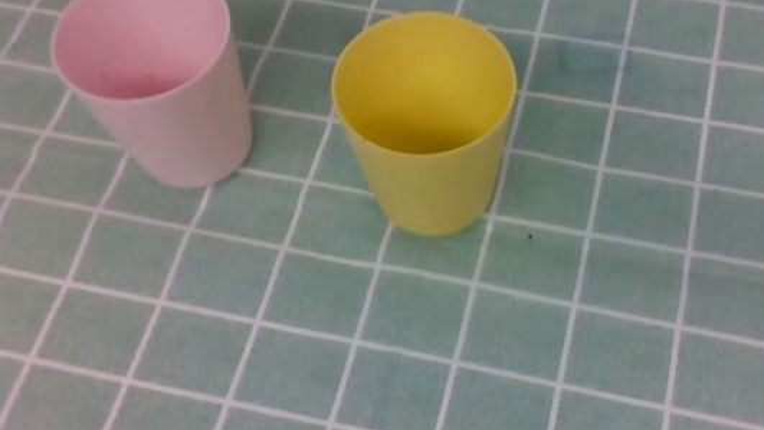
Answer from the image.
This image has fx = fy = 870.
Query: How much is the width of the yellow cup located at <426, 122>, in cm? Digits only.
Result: 7.6
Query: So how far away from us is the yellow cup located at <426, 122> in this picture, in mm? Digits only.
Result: 436
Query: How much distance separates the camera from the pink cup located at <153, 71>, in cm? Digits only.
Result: 43.9
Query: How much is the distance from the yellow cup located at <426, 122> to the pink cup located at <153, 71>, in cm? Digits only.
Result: 13.9
